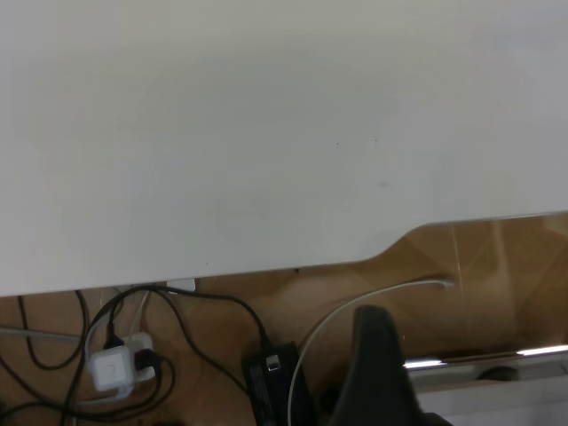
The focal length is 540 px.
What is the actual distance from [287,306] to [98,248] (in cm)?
92.8

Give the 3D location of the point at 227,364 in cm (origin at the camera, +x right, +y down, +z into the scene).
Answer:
(-15.0, 35.0, 131.3)

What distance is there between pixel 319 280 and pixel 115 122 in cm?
94.5

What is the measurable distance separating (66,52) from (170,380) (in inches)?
39.76

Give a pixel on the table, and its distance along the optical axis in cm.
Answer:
(265,133), 44.4 cm

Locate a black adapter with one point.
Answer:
(272,377)

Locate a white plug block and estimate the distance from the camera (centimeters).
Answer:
(112, 370), 127.1 centimeters

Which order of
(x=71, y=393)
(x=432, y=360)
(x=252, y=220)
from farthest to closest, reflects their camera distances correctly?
(x=71, y=393) > (x=432, y=360) > (x=252, y=220)

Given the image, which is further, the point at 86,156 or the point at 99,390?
the point at 99,390

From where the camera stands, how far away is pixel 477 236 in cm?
134.0

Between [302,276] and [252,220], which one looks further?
[302,276]

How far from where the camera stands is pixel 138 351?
1.304 m

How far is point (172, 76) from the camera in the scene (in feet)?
1.468

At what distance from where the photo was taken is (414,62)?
0.453m

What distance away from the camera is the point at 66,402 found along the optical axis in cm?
131.0

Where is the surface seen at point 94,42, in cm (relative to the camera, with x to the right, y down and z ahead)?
(-16.0, -14.5, 44.9)

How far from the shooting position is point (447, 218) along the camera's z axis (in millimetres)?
439

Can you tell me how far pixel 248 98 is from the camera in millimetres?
447

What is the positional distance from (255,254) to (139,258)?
91mm

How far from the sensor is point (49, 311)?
134.0cm
